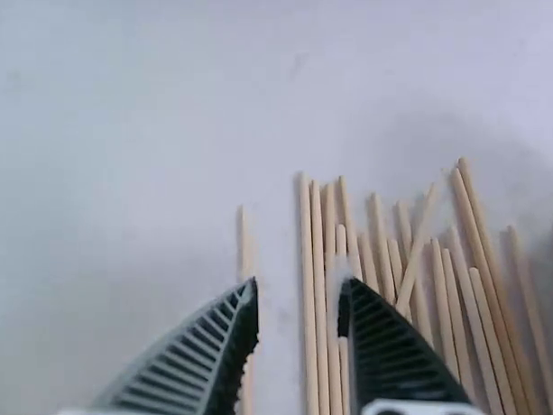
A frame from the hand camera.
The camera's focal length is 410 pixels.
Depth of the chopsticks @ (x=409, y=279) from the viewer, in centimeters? 21.8 centimeters
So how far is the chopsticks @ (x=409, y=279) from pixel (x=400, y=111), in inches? 4.3 inches
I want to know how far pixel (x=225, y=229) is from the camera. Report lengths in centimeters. 24.0 centimeters
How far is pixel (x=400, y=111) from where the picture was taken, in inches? 10.3 inches
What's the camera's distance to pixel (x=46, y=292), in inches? 9.2 inches
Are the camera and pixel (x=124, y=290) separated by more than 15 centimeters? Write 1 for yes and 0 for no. 1
